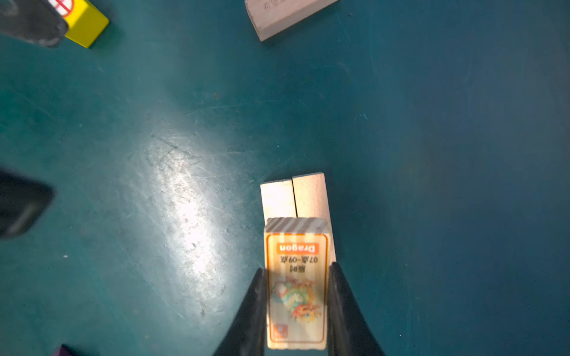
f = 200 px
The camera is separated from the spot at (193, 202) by 17.0 cm.
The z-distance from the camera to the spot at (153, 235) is 17.1 cm.
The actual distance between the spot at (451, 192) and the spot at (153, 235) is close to 25.5 cm.
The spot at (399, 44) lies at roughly 16.7 cm from the camera.
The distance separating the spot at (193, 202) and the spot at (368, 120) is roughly 16.1 cm.
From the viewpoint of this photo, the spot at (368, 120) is 16.8 cm away.
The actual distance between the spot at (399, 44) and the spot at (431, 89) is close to 4.5 cm.
